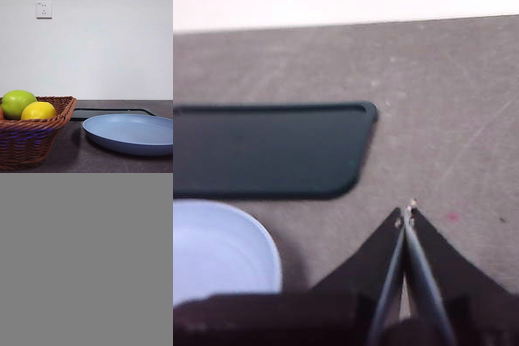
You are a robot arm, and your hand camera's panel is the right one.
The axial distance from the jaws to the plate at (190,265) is 12.9 cm.
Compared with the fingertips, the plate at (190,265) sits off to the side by 15.5 cm left.
